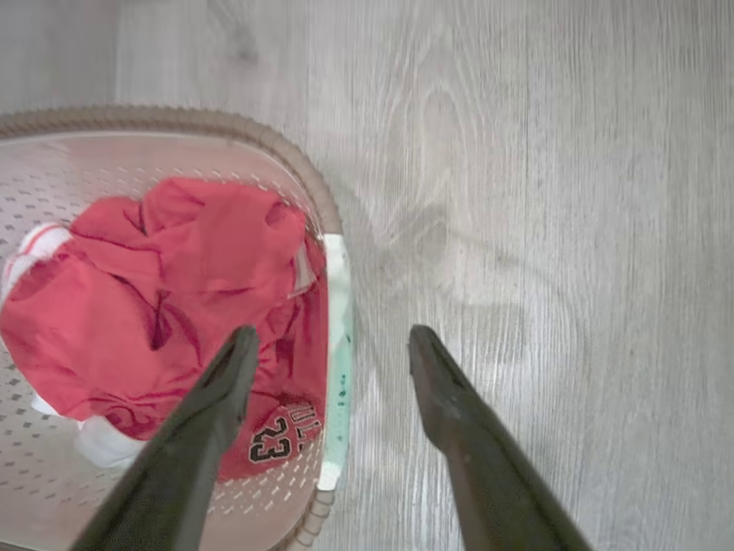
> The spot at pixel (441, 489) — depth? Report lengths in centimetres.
roughly 32.0cm
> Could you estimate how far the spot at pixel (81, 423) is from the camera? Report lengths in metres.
roughly 0.268m
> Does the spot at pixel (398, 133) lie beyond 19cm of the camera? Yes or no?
yes
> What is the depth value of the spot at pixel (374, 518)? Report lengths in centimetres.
roughly 31.6cm
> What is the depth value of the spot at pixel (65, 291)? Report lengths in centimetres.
roughly 24.6cm
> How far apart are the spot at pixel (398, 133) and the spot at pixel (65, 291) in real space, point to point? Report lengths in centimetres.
roughly 28.6cm
